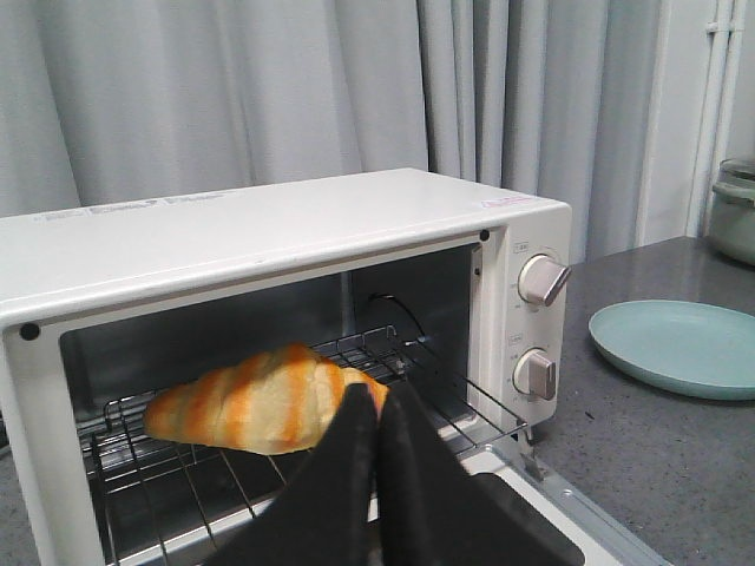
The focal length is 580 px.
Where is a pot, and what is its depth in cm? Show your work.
Position in the image: (734, 212)
Edge pixels: (730, 159), (730, 257)
Size in pixels = 257 - 159 = 98 px
Physical size ~ 14.8 cm
Depth = focal length * physical size / size in pixels = 580 * 14.8 / 98 = 87.6 cm
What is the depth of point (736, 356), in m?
0.581
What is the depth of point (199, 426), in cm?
35.0
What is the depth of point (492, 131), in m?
0.756
